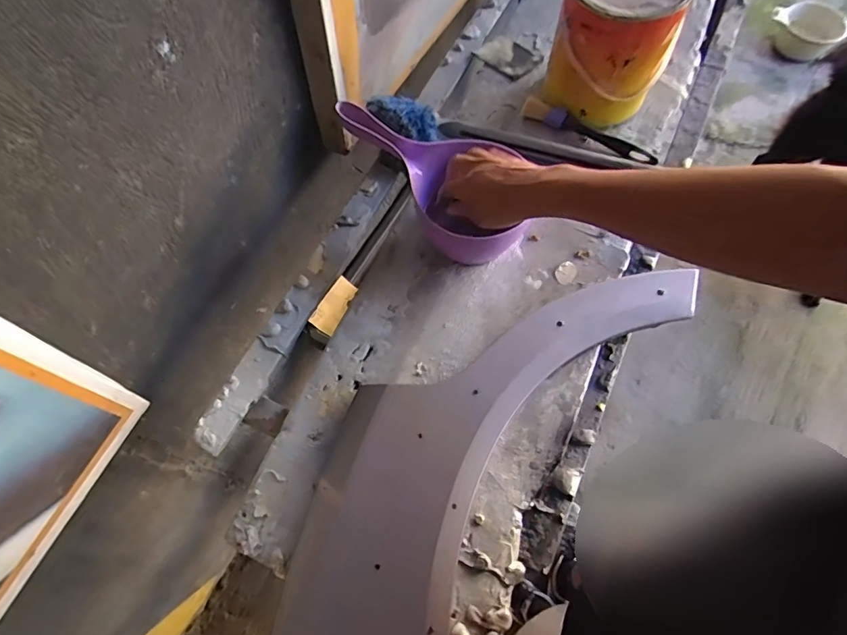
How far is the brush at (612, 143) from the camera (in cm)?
70.2
